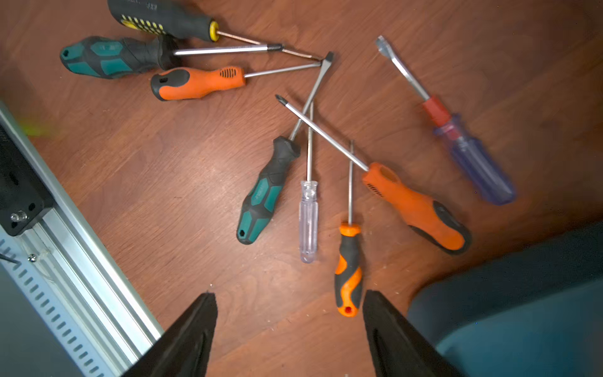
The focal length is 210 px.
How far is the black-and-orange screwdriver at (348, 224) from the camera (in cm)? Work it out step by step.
True size ~ 12.5 cm
Opposite edges: (348, 174), (348, 316)
Size in pixels = 316 - 174 = 142 px
Distance = focal length * true size / size in pixels = 210 * 12.5 / 142 = 18.5 cm
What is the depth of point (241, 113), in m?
0.201
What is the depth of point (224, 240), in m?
0.223
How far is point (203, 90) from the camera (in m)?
0.188
